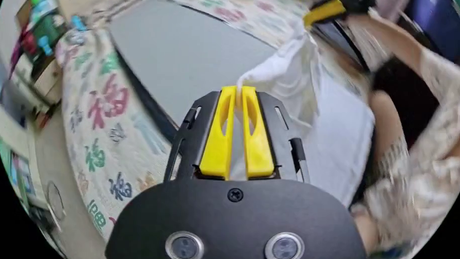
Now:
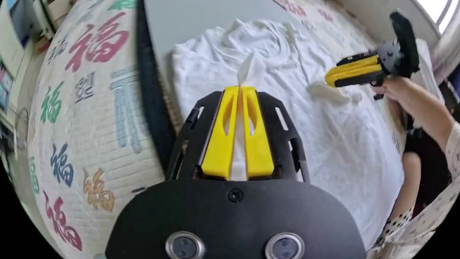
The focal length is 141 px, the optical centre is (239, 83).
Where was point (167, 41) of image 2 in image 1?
[158, 84]
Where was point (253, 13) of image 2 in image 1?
[203, 39]
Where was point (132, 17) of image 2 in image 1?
[123, 75]
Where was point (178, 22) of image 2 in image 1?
[157, 68]
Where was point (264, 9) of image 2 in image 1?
[210, 31]
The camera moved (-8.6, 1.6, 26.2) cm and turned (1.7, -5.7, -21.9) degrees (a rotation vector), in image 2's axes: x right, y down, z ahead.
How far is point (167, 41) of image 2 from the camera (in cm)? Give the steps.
Match in image 1: (158, 84)
Lens distortion: too large to triangulate
Estimated depth ≈ 39.2 cm
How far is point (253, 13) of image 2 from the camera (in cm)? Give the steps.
Match in image 1: (203, 39)
Lens distortion: too large to triangulate
Estimated depth ≈ 56.6 cm
